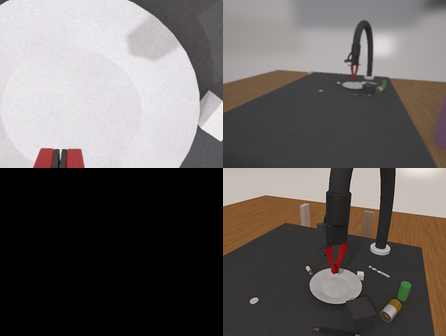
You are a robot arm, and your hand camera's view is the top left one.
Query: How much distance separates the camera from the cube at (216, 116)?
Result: It's roughly 0.174 m from the lens.
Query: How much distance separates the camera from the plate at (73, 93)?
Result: It's roughly 0.177 m from the lens.
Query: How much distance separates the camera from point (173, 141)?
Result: It's roughly 0.187 m from the lens.
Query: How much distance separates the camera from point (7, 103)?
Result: It's roughly 0.176 m from the lens.
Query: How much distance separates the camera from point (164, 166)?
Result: It's roughly 0.192 m from the lens.
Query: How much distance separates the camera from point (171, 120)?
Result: It's roughly 0.182 m from the lens.
